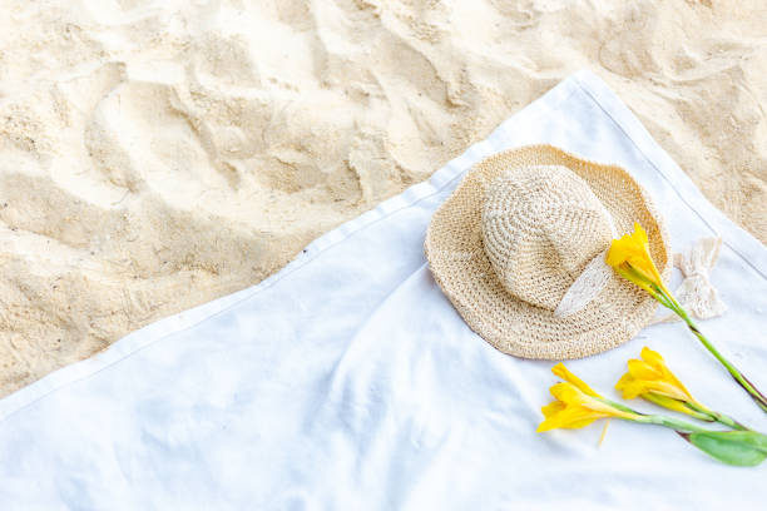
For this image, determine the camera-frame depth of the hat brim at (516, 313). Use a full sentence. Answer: From the viewpoint of this photo, the hat brim at (516, 313) is 1.389 meters away.
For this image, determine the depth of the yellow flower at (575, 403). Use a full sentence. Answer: From the viewpoint of this photo, the yellow flower at (575, 403) is 1.224 meters away.
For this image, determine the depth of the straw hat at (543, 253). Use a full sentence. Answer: From the viewpoint of this photo, the straw hat at (543, 253) is 1.372 meters away.
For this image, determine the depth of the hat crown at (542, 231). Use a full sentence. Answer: From the viewpoint of this photo, the hat crown at (542, 231) is 1.353 meters away.
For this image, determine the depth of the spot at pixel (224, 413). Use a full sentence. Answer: From the viewpoint of this photo, the spot at pixel (224, 413) is 1.361 meters away.
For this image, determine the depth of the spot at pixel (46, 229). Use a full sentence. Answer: From the viewpoint of this photo, the spot at pixel (46, 229) is 1.538 meters away.
